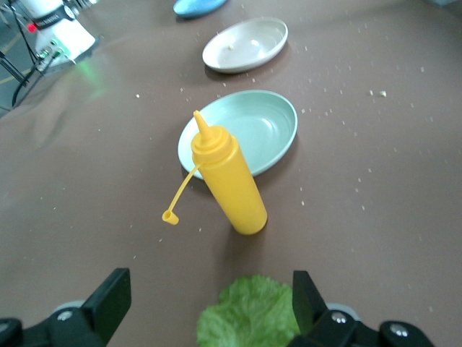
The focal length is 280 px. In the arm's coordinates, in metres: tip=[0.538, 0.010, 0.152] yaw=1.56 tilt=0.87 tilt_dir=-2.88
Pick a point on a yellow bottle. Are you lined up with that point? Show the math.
Yellow bottle: at (219, 159)
Where the gripper would land if lowered straight down: (269, 330)
Offset right in the image ≈ -0.006 m
Offset up in the image ≈ 0.116 m
Image right, in the arm's axes = (cos(yaw), sin(yaw)) = (cos(1.56), sin(1.56)) = (0.011, 1.000)
Image up, in the arm's axes = (-sin(yaw), cos(yaw)) = (-1.000, 0.011)
Move = offset right × image right + offset up × image up = -0.006 × (0.011, 1.000) + 0.116 × (-1.000, 0.011) = (-0.116, -0.005) m
Target = tip + move = (0.538, 0.010) + (-0.116, -0.005) = (0.422, 0.005) m
Length of the move = √((-0.116)² + (-0.005)²) = 0.116 m
Lined up (within 0.02 m)? 0.116 ≥ 0.02, so no
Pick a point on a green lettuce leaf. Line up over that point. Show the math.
Green lettuce leaf: at (253, 316)
Where the gripper would land if lowered straight down: (269, 330)
Offset right in the image ≈ -0.016 m
Offset up in the image ≈ 0.015 m
Image right, in the arm's axes = (cos(yaw), sin(yaw)) = (cos(1.56), sin(1.56)) = (0.011, 1.000)
Image up, in the arm's axes = (-sin(yaw), cos(yaw)) = (-1.000, 0.011)
Move = offset right × image right + offset up × image up = -0.016 × (0.011, 1.000) + 0.015 × (-1.000, 0.011) = (-0.015, -0.016) m
Target = tip + move = (0.538, 0.010) + (-0.015, -0.016) = (0.523, -0.006) m
Length of the move = √((-0.015)² + (-0.016)²) = 0.022 m
Lined up to begin with (within 0.02 m)? 0.022 ≥ 0.02, so no
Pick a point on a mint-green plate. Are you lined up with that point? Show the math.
Mint-green plate: at (260, 117)
Where the gripper would land if lowered straight down: (269, 330)
Offset right in the image ≈ 0.020 m (measured in the arm's xy plane; from this camera angle, the point appears left of the landing spot)
Offset up in the image ≈ 0.323 m
Image right, in the arm's axes = (cos(yaw), sin(yaw)) = (cos(1.56), sin(1.56)) = (0.011, 1.000)
Image up, in the arm's axes = (-sin(yaw), cos(yaw)) = (-1.000, 0.011)
Move = offset right × image right + offset up × image up = 0.020 × (0.011, 1.000) + 0.323 × (-1.000, 0.011) = (-0.323, 0.024) m
Target = tip + move = (0.538, 0.010) + (-0.323, 0.024) = (0.215, 0.034) m
Length of the move = √((-0.323)² + 0.024²) = 0.324 m
Lined up (within 0.02 m)? 0.324 ≥ 0.02, so no
